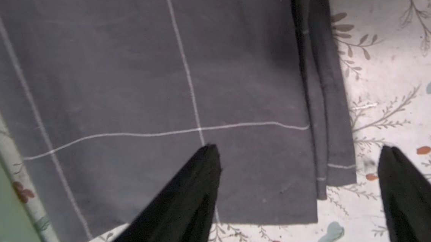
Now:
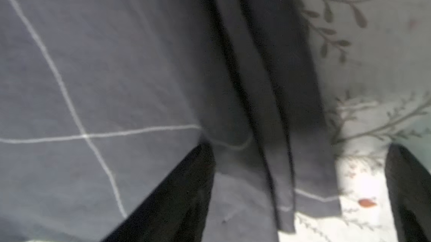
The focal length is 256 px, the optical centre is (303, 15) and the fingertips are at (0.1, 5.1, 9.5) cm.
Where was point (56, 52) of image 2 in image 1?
[195, 75]
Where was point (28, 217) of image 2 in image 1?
[129, 202]
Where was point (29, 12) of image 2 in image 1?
[187, 51]
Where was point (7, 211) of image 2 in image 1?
[114, 197]
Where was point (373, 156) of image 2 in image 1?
[375, 140]
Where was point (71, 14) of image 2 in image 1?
[212, 53]
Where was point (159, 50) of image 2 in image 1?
[258, 73]
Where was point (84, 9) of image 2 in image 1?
[220, 50]
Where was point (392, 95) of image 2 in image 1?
[385, 99]
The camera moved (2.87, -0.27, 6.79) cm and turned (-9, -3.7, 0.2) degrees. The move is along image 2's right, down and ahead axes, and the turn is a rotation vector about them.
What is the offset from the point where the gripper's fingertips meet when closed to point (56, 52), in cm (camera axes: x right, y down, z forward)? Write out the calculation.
Match in image 1: (195, 75)
Lens distortion: small
Without the rotation = (195, 75) rotated by (9, 3.7, -0.2) degrees = (216, 33)
Parallax in x = 216 - 56 = 160 px
Pixels from centre = 216 - 303 = -87 px
Depth = (focal length * move right - pixels from centre * move ahead) / parallax = (256 * 2.87 - (-87) * 6.79) / 160 = (734.72 - (-590.73)) / 160 = 1325.45 / 160 = 8.3 cm
Right of the camera = (x - centre x) * depth / focal length = (56 - 303) * 8.3 / 256 = -8.0 cm
Down from the camera = (y - centre y) * depth / focal length = (52 - 15) * 8.3 / 256 = 1.2 cm
Offset = (right, down, depth) - fingertips = (-8.0, 1.2, 8.3) - (0.1, 5.1, 9.5) = (-8.1, -3.9, -1.2) cm
If I closed now, would that point be between the fingertips? no
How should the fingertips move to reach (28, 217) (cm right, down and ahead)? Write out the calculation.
Match in image 1: (129, 202)
Lens distortion: small
Without the rotation = (129, 202) rotated by (9, 3.7, -0.2) degrees = (167, 141)
Parallax in x = 167 - 28 = 139 px
Pixels from centre = 167 - 303 = -136 px
Depth = (focal length * move right - pixels from centre * move ahead) / parallax = (256 * 2.87 - (-136) * 6.79) / 139 = (734.72 - (-923.44)) / 139 = 1658.16 / 139 = 11.9 cm
Right of the camera: about -12.8 cm
Down from the camera: about 8.9 cm
Offset = (right, down, depth) - fingertips = (-12.8, 8.9, 11.9) - (0.1, 5.1, 9.5) = (-12.9, 3.8, 2.4) cm
If I closed now, would that point be between the fingertips? no
